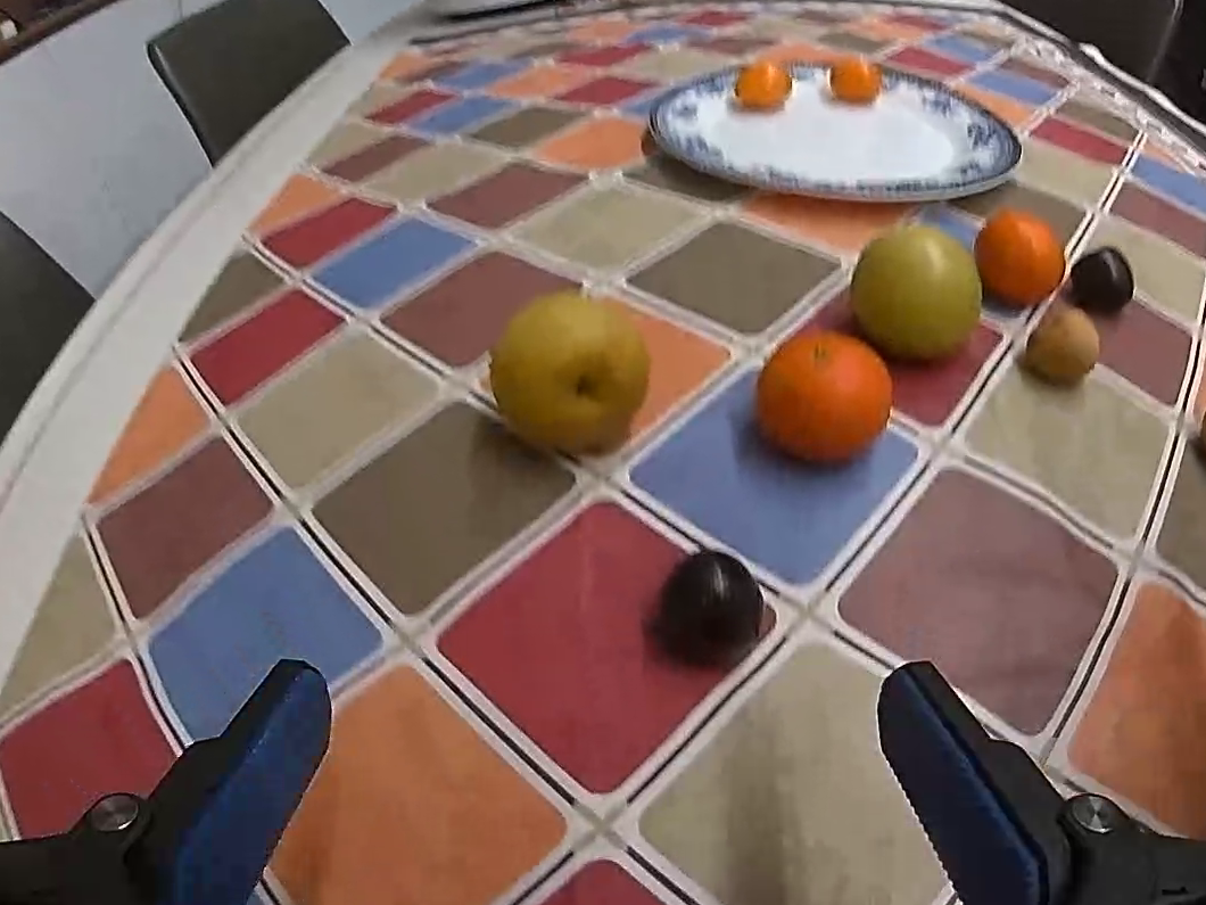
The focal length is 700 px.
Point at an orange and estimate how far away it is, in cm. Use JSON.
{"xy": [824, 385], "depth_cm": 18.7}
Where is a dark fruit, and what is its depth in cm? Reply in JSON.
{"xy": [710, 606], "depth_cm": 16.1}
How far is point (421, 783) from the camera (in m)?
0.16
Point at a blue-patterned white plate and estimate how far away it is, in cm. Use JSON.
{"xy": [918, 144], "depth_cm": 34.1}
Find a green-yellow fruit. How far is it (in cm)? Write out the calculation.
Location: (570, 364)
Edge pixels: (490, 357), (646, 387)
Span in pixels = √((646 - 490)² + (387 - 357)²) = 159 px
Actual span ≈ 4.7 cm
Distance from the camera = focal length × actual span / span in pixels = 700 × 4.7 / 159 = 20.7 cm
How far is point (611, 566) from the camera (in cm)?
19.3
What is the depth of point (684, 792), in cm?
14.9
